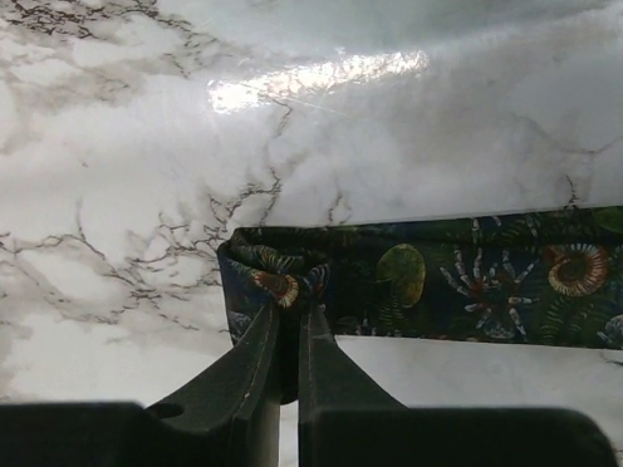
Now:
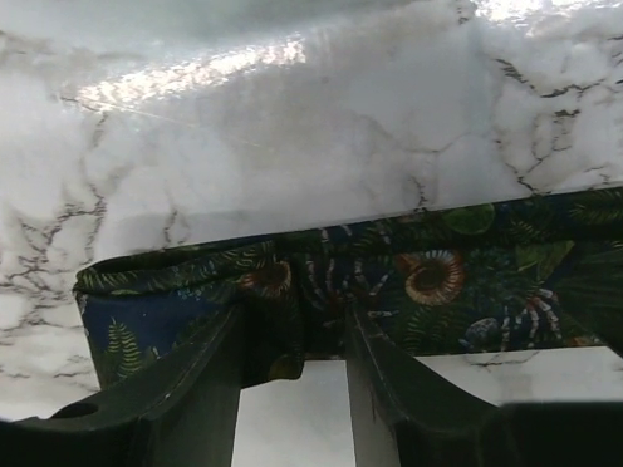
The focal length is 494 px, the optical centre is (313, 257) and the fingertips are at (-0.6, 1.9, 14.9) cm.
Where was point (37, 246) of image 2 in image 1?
[219, 218]
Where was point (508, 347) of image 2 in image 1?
out of view
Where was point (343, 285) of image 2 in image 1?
[490, 272]
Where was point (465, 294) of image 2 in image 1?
[607, 288]
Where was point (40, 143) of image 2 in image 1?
[234, 132]
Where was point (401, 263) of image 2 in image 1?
[547, 253]
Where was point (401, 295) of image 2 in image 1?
[543, 284]
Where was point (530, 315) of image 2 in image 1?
out of view
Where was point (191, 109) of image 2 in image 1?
[365, 106]
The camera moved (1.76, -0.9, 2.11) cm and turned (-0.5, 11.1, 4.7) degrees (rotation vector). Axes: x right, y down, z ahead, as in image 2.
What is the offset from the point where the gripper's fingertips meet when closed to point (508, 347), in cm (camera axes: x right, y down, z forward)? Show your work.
Match in image 1: out of view, so can't triangulate
Estimated depth ≈ 15.6 cm
Right of the camera = (x − centre x) × depth ÷ focal length = (508 − 313) × 15.6 ÷ 494 = 6.2 cm
Down from the camera = (y − centre y) × depth ÷ focal length = (347 − 257) × 15.6 ÷ 494 = 2.8 cm
From the fingertips = (right, down, depth) − fingertips = (6.2, 2.8, 15.6) − (-0.6, 1.9, 14.9) = (6.8, 0.9, 0.7) cm
Between the fingers? no
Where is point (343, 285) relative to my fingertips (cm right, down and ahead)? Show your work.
Match in image 1: (490, 272)
Lens distortion: small
Corrected for the turn = (490, 272) rotated by (0.5, -11.1, -4.7) degrees = (388, 257)
Disparity in x = 388 − 343 = 45 px
Pixels from centre = 388 − 313 = 75 px
Depth = (focal length × move right − pixels from centre × move ahead) ÷ disparity = (494 × 1.76 − 75 × 2.11) ÷ 45 = (869.44 − 158.25) ÷ 45 = 711.19 ÷ 45 = 15.8 cm
Right of the camera = (x − centre x) × depth ÷ focal length = (343 − 313) × 15.8 ÷ 494 = 1.0 cm
Down from the camera = (y − centre y) × depth ÷ focal length = (285 − 257) × 15.8 ÷ 494 = 0.9 cm
From the fingertips = (right, down, depth) − fingertips = (1.0, 0.9, 15.8) − (-0.6, 1.9, 14.9) = (1.6, -1.0, 0.9) cm
Between the fingers? maybe
